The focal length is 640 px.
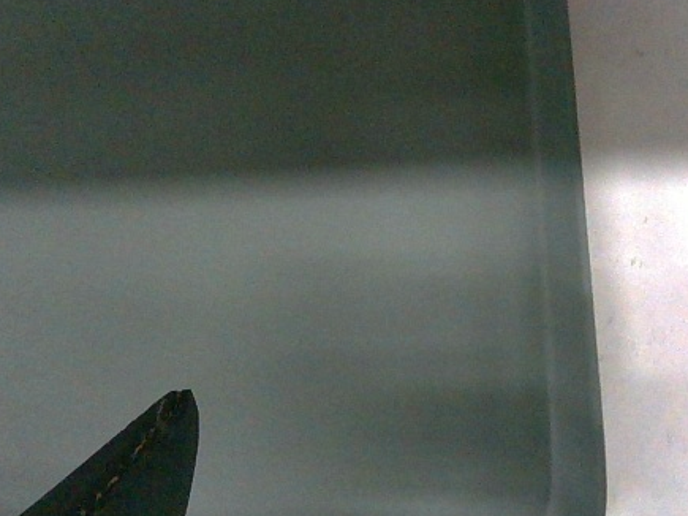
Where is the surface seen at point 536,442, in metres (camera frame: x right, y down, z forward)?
(0.044, 0.042, 0.142)

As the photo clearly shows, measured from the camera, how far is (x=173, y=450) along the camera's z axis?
0.301 feet

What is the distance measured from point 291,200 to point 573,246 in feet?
0.246

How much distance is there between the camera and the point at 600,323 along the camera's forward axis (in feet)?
0.475

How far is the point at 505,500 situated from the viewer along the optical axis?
14.6cm

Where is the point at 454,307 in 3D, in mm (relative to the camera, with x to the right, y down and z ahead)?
(27, 12, 152)

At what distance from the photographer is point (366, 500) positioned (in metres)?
0.156

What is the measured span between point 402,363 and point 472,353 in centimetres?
1.7

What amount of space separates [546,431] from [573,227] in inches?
1.90

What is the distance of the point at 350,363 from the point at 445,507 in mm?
42

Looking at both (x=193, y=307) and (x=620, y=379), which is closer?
(x=620, y=379)

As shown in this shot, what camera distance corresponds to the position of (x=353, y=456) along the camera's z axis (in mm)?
159

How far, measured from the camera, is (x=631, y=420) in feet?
0.451

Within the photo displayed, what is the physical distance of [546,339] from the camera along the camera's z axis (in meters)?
0.145

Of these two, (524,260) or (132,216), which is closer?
(524,260)

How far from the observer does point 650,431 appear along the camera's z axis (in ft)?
0.451

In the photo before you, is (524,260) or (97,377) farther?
(97,377)
